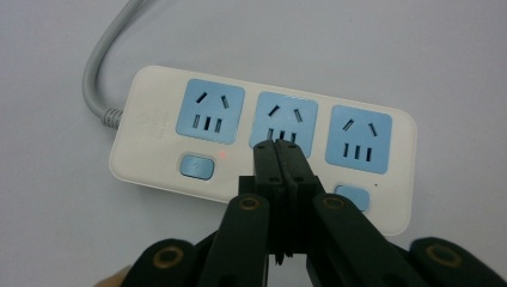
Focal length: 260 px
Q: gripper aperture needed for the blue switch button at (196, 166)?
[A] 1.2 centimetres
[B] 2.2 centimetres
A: A
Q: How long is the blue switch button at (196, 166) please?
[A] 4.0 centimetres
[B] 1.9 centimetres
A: B
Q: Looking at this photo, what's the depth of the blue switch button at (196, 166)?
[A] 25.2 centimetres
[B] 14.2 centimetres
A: B
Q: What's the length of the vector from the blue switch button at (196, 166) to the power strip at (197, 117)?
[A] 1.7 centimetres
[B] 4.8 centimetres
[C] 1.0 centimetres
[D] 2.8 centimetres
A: D
